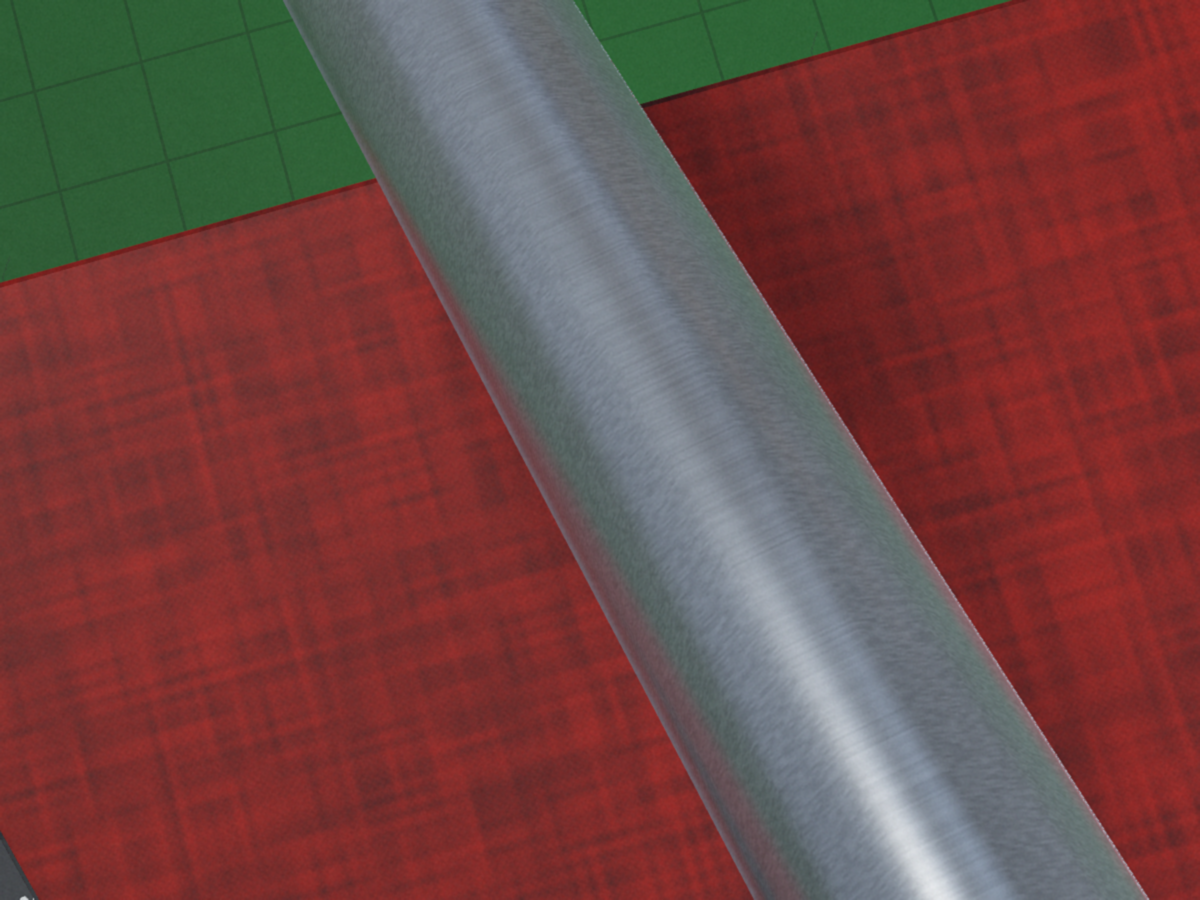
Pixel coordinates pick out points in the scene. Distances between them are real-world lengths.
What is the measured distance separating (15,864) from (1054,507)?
0.246 m

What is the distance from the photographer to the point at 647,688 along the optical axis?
50.9cm

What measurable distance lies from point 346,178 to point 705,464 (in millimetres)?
1051

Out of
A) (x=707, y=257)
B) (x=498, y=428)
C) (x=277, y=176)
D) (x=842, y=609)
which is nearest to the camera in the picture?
(x=842, y=609)

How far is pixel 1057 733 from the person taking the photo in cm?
80.6

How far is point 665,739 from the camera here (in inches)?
31.88

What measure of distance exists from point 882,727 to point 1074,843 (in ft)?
0.098

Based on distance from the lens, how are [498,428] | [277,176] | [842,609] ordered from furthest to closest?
[277,176]
[498,428]
[842,609]

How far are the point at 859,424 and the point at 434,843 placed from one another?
0.135 m

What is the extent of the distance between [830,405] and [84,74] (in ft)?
3.522

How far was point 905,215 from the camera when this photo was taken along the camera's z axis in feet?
2.760

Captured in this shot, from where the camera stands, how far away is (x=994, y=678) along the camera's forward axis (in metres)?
0.480

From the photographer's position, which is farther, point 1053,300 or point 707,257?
point 1053,300

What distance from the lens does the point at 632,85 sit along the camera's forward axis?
155.1 cm

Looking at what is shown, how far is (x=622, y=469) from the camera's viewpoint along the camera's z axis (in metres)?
0.517

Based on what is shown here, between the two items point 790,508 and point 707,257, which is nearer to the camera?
point 790,508

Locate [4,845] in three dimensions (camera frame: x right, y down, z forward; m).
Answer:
(-0.132, 0.088, 0.809)

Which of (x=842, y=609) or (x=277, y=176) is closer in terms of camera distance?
(x=842, y=609)

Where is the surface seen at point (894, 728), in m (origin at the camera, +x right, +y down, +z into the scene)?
(0.038, 0.036, 0.465)

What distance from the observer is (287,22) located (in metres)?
1.566

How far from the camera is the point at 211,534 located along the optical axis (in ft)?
2.715

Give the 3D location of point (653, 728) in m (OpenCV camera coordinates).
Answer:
(0.012, 0.062, 0.811)

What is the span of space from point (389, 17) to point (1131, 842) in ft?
0.957
